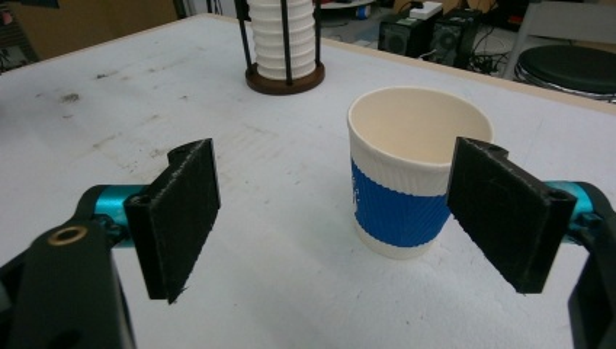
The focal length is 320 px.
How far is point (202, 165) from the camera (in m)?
0.094
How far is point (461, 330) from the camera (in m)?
0.174
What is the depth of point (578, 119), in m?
0.323
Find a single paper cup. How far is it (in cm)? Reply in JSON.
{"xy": [414, 178], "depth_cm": 15.0}
